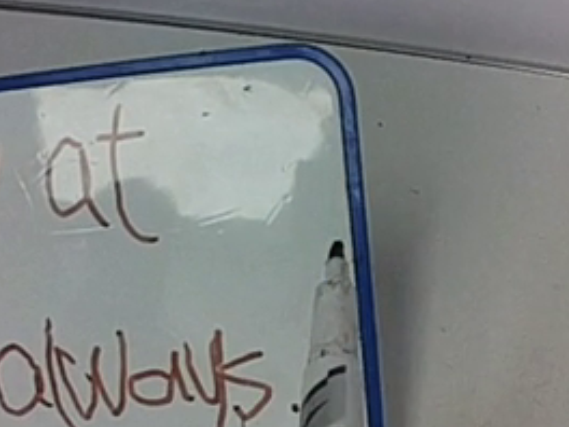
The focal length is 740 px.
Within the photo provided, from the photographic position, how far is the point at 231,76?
0.846 feet

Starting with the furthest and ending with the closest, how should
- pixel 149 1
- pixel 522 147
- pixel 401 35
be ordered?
pixel 149 1 > pixel 401 35 > pixel 522 147

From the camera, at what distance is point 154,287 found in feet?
0.913

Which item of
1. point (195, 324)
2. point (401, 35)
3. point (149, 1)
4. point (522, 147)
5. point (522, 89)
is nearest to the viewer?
point (195, 324)

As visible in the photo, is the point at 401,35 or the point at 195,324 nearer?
the point at 195,324

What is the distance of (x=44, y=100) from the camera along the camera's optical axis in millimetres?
265

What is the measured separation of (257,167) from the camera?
0.265 metres

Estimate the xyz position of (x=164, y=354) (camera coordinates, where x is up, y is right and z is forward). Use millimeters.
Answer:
(-55, -47, 284)

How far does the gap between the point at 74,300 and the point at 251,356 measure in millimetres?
72

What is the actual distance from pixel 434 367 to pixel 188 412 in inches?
6.06

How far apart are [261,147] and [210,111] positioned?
23 millimetres

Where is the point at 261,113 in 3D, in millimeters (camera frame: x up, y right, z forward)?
(35, -8, 260)

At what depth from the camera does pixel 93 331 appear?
0.934 ft

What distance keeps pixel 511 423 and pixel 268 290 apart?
0.166 meters

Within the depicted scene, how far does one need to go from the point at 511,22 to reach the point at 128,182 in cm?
43.5

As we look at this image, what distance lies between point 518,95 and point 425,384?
268 millimetres

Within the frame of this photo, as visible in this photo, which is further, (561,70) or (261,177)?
(561,70)

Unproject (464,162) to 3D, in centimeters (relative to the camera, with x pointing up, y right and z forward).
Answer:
(3.4, 12.4, 50.2)

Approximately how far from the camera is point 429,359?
392 millimetres

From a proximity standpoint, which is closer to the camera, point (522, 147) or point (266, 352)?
point (266, 352)

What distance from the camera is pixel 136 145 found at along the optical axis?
266 millimetres

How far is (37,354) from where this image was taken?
28.9 centimetres

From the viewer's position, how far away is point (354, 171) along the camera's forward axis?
26.3 cm
